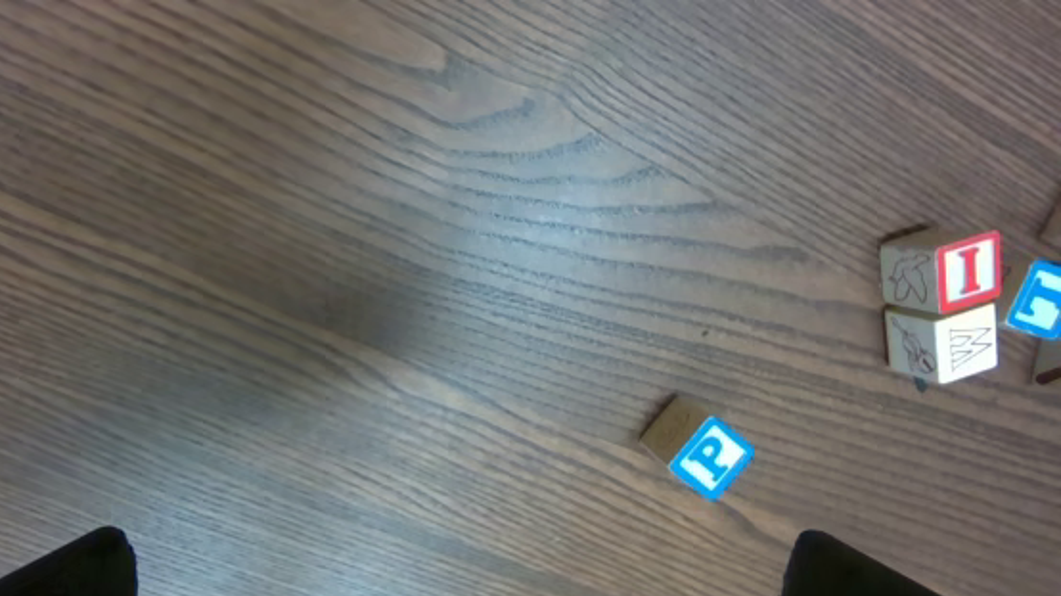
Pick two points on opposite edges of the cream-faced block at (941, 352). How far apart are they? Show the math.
Physical size ≈ 3.0 cm
Opposite edges: (941, 318), (942, 383)
Apparent size = sqrt((942 - 941)^2 + (383 - 318)^2) = 65 px
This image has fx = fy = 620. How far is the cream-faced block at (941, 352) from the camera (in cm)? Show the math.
Depth = focal length * physical size / apparent size = 620 * 3.0 / 65 = 28.6 cm
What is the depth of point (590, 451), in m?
0.296
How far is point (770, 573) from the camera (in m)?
0.327
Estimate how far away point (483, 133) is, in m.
0.255
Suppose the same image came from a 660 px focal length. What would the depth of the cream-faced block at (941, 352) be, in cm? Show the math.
Depth = focal length * physical size / apparent size = 660 * 3.0 / 65 = 30.5 cm
